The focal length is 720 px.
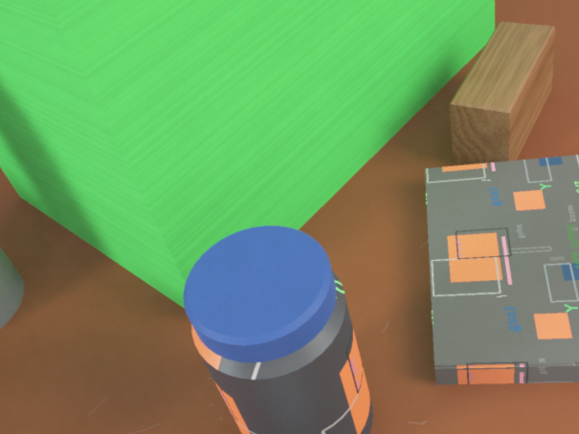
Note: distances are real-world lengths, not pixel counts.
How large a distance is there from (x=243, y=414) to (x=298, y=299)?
6.2cm

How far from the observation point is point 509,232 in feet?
1.223

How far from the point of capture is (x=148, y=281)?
41.7cm

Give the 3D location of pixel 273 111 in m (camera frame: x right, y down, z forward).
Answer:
(-0.008, -0.055, 0.370)

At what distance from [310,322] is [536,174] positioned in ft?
0.676

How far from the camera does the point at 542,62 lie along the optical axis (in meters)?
0.425

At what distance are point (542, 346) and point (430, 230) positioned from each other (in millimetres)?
88

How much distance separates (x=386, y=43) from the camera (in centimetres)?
42.3

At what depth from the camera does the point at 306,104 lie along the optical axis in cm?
38.8

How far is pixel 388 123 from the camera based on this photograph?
457 mm

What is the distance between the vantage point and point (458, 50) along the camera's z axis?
490 millimetres

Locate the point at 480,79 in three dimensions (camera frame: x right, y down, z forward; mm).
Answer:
(109, -78, 411)

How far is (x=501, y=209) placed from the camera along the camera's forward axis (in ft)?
1.263

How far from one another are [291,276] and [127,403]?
155 mm

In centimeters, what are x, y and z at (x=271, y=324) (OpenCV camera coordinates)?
(-0.6, 3.7, 24.5)

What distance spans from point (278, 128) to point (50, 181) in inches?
5.68

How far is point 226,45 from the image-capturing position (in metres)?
0.328
